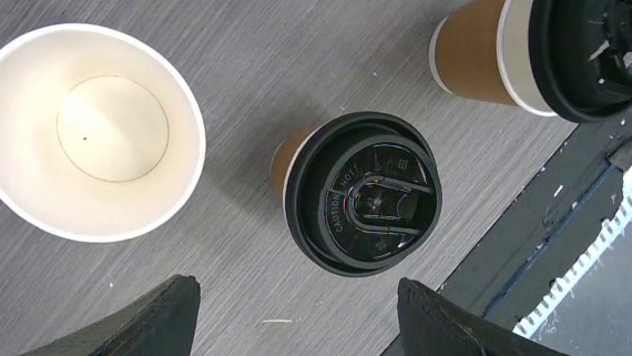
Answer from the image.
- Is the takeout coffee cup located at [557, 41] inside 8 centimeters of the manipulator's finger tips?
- No.
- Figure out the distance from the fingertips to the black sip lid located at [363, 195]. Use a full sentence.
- The gap between the jaw tips and the black sip lid located at [363, 195] is about 86 millimeters.
